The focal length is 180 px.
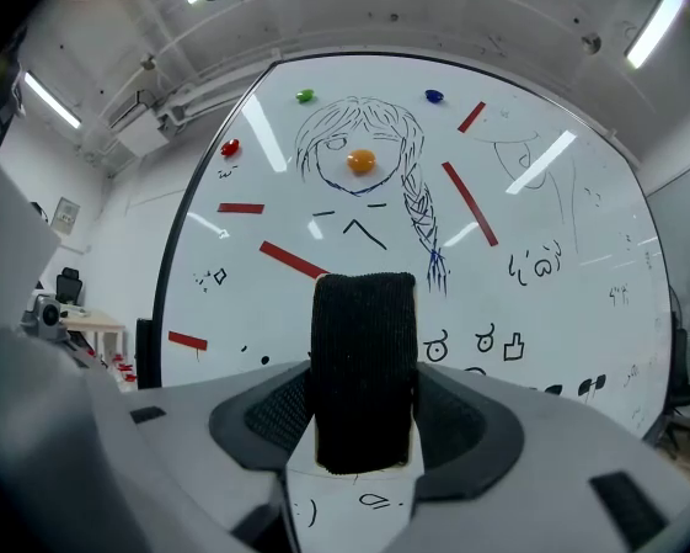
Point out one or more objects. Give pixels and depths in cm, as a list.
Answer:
- eraser (362,371): 8.7 cm

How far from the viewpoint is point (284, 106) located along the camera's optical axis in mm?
222

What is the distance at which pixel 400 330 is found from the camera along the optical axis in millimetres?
91

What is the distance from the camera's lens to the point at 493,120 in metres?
0.181

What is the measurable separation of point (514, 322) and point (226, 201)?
328mm

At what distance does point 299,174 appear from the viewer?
0.186 meters

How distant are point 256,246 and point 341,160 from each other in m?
0.128

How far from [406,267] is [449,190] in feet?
0.326

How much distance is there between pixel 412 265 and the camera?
152 millimetres

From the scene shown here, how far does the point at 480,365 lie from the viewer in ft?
0.417

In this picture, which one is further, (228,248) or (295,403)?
(228,248)

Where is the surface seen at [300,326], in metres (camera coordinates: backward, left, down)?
(-0.153, 0.037, 0.042)

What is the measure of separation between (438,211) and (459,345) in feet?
0.410

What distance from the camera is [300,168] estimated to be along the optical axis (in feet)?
0.615

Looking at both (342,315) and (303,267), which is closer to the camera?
(342,315)

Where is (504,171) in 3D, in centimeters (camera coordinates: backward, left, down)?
(-16.1, -19.4, -13.0)

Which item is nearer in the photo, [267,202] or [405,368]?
[405,368]

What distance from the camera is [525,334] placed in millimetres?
125
